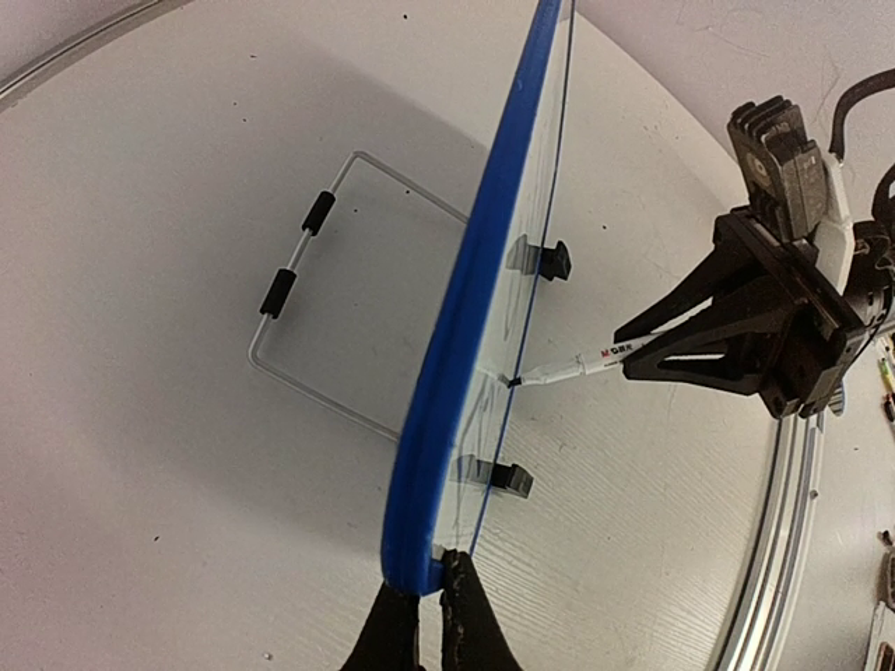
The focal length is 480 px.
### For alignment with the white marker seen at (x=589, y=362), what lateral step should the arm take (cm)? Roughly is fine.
7 cm to the right

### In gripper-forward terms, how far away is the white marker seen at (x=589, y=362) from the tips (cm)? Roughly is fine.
12 cm

